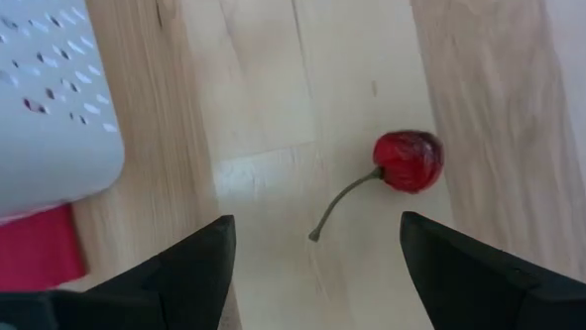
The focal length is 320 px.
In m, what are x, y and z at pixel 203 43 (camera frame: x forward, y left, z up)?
(0.136, 0.038, 0.052)

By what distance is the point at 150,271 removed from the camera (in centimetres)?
6.5

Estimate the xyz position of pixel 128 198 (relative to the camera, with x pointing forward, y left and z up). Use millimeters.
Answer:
(138, 72, -15)

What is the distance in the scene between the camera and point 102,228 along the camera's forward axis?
0.139m

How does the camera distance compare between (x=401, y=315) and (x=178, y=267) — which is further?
(x=401, y=315)

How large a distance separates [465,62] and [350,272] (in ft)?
0.308

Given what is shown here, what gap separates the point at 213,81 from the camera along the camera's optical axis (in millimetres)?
135

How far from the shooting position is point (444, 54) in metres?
0.127

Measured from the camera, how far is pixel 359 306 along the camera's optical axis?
5.06 inches

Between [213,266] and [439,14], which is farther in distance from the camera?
[439,14]

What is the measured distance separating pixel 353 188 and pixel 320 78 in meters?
0.046

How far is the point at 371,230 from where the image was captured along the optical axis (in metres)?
0.129

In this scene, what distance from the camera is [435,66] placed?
0.127m

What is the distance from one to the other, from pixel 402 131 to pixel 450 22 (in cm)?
4.8

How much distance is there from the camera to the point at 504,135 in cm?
12.5

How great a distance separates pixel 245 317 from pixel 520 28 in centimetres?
15.9

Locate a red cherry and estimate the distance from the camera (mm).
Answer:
[410, 162], 113 mm
